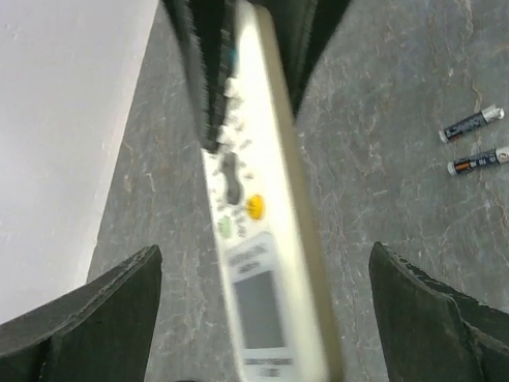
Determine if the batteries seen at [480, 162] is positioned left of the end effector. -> No.
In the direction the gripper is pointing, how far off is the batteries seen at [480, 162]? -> About 133 millimetres.
